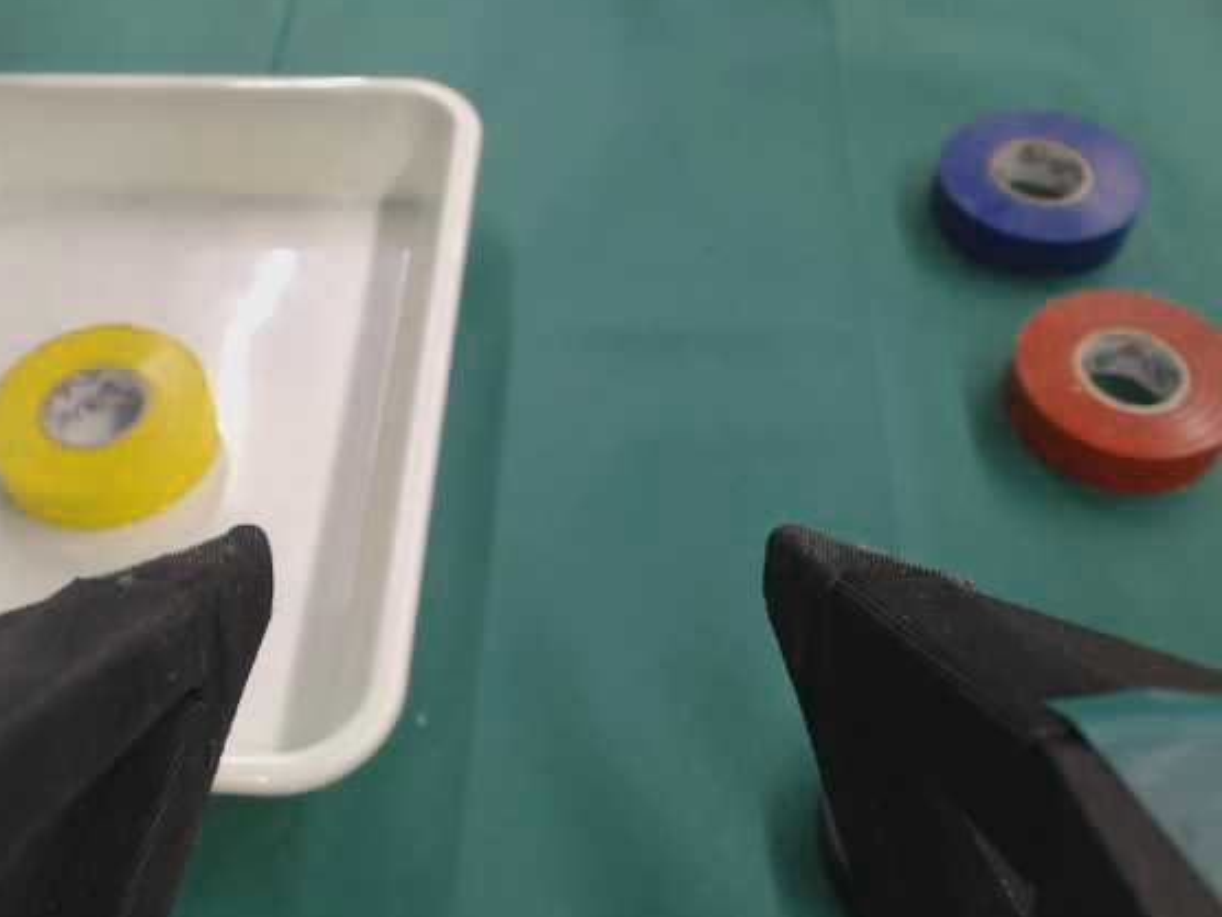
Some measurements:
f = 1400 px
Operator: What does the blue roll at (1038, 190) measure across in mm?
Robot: 73
